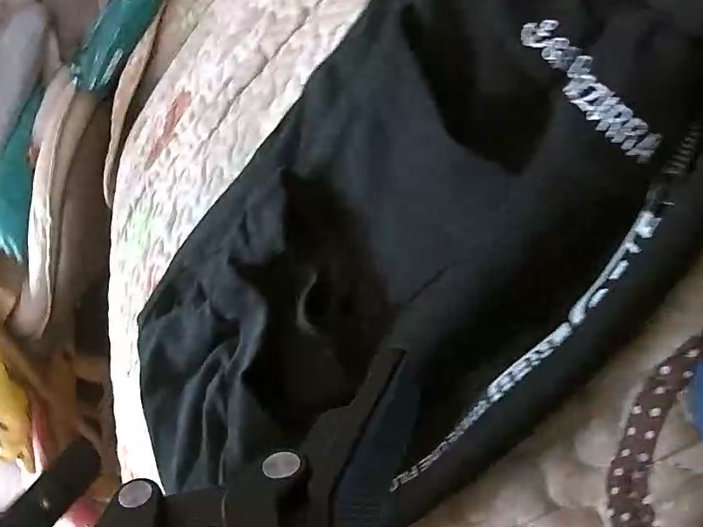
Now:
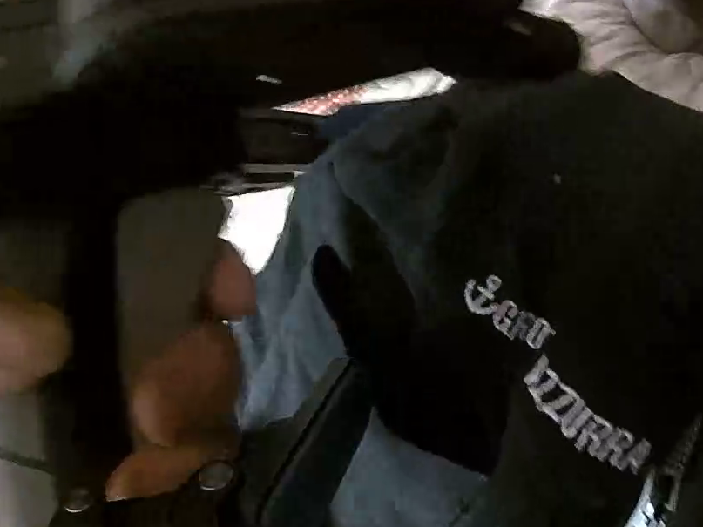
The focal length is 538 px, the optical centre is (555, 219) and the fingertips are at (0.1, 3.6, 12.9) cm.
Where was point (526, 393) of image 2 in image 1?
[563, 96]
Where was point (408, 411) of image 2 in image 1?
[461, 128]
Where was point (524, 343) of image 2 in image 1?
[566, 65]
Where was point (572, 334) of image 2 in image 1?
[605, 59]
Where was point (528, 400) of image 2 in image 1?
[564, 100]
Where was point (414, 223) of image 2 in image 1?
out of view
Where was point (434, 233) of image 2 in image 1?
out of view
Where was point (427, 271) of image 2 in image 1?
[494, 18]
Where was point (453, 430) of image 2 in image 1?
[495, 147]
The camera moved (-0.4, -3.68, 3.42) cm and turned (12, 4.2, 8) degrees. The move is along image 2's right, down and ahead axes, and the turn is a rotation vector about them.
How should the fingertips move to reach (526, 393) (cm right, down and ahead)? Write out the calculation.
Same point in image 1: (563, 96)
Lens distortion: small
Corrected for the turn = (563, 96) rotated by (-12, -4.2, -8) degrees = (515, 213)
Parallax in y = 213 - 393 = -180 px
Pixels from centre = 213 - 219 = -6 px
Depth = (focal length * move down - pixels from centre * move ahead) / parallax = (538 * (-3.68) - (-6) * 3.42) / (-180) = (-1979.84 - (-20.52)) / (-180) = -1959.32 / (-180) = 10.9 cm
Right of the camera ~ -0.6 cm
Down from the camera ~ 3.7 cm
From the fingertips = (right, down, depth) - fingertips = (-0.6, 3.7, 10.9) - (0.1, 3.6, 12.9) = (-0.7, 0.1, -2.0) cm
Between the fingers? yes
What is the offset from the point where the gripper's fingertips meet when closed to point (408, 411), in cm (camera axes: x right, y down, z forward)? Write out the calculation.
Same point in image 1: (461, 128)
Lens distortion: too large to triangulate
Estimated depth ~ 12.2 cm
Right of the camera ~ -3.6 cm
Down from the camera ~ 4.7 cm
From the fingertips = (right, down, depth) - fingertips = (-3.6, 4.7, 12.2) - (0.1, 3.6, 12.9) = (-3.7, 1.1, -0.7) cm
Between the fingers? maybe
